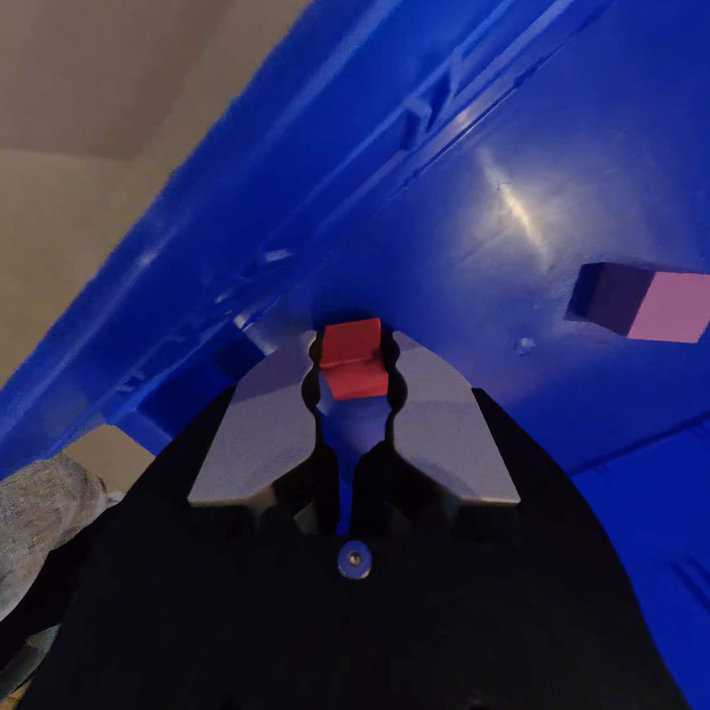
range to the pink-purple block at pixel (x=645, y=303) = 10.7 cm
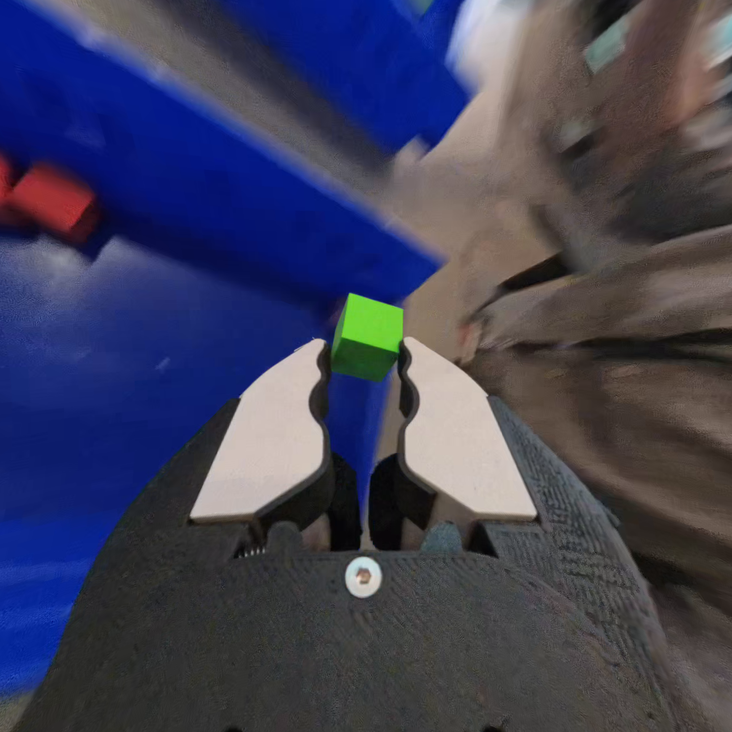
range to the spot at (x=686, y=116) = 32.1 cm
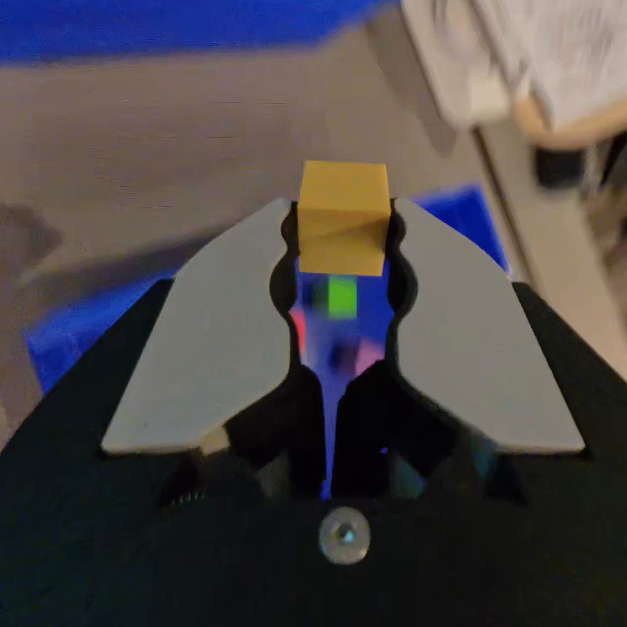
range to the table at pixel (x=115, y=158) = 28.4 cm
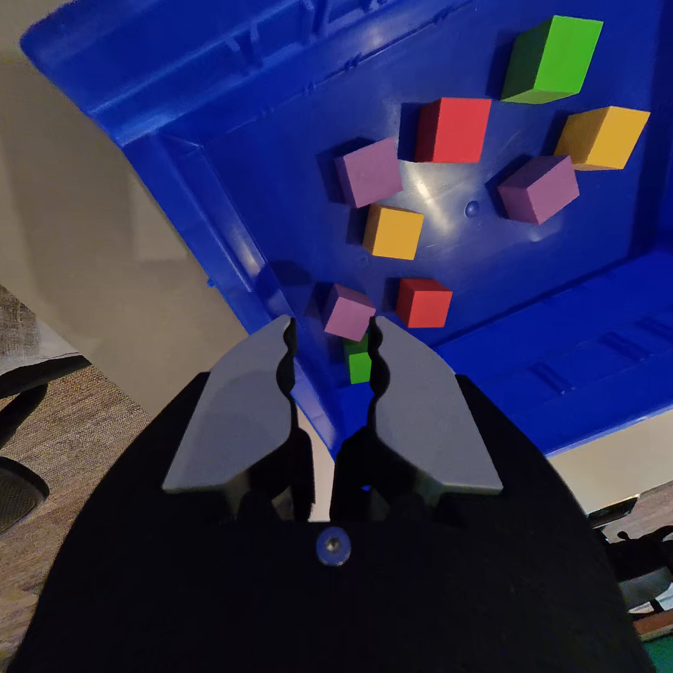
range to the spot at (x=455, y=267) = 20.9 cm
